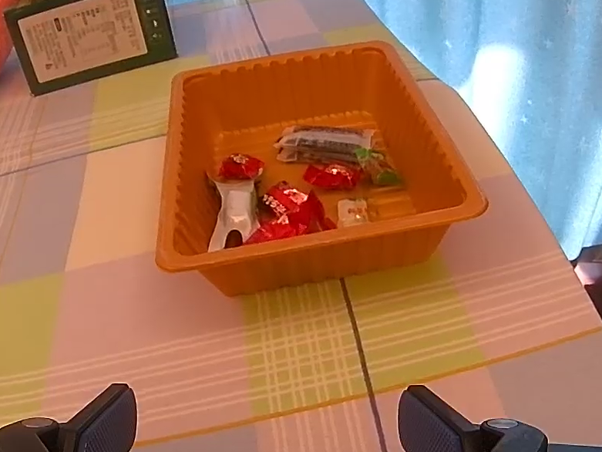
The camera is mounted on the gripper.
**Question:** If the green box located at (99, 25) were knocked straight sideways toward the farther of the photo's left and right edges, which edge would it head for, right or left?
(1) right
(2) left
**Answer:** (1)

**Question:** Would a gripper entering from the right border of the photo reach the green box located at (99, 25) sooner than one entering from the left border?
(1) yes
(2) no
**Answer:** (2)

